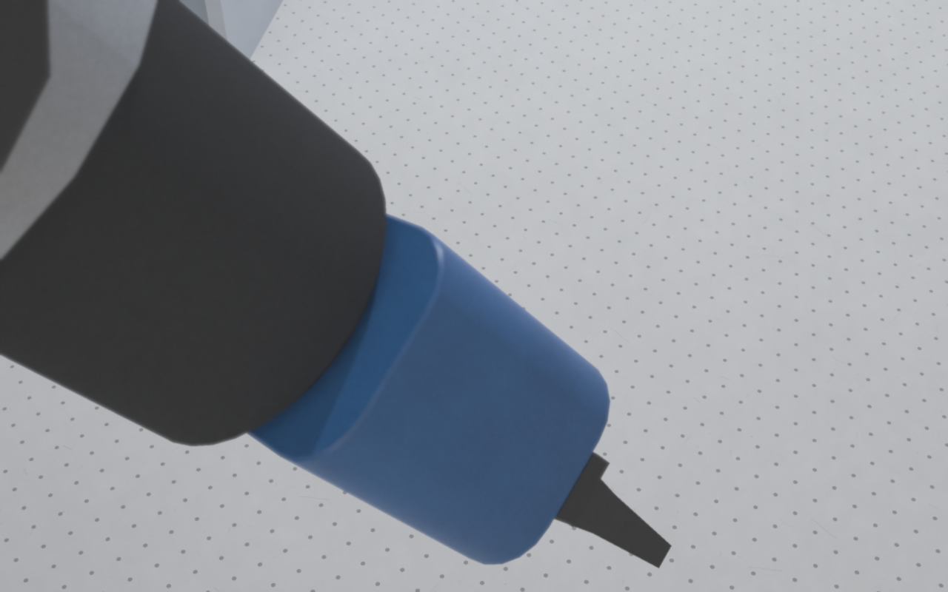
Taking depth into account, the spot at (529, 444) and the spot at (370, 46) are 70.5cm apart.
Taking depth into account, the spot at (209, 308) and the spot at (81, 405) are 49.6cm apart.
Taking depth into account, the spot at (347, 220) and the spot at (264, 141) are 2.2cm apart.
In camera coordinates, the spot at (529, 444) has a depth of 23.6cm.
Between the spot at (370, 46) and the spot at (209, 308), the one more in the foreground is the spot at (209, 308).
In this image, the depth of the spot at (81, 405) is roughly 65.9cm.
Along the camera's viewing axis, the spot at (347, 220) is 21.3cm out.
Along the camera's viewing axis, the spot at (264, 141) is 20.0cm out.
